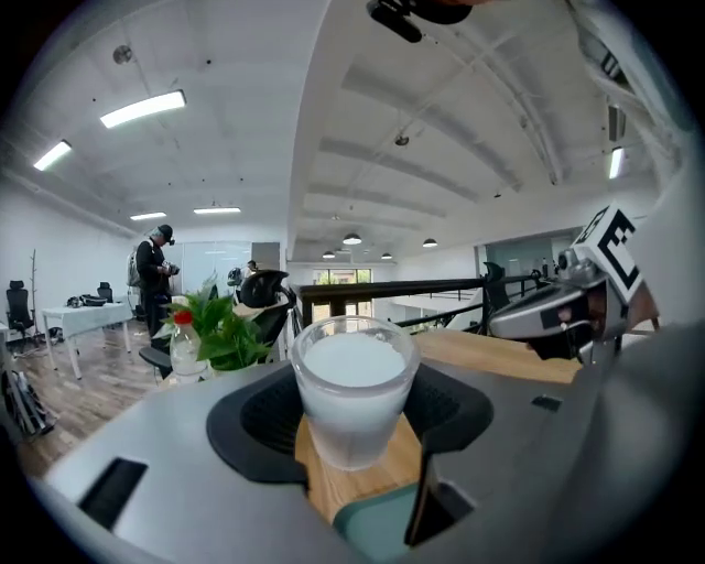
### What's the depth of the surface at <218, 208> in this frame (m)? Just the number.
3.208

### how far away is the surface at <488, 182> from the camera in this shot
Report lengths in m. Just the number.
3.585

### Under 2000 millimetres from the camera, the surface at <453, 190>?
No

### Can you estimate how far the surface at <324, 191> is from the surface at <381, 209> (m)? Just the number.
2.186

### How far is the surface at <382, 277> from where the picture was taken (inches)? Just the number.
321.5

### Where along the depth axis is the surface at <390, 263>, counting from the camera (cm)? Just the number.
830.2

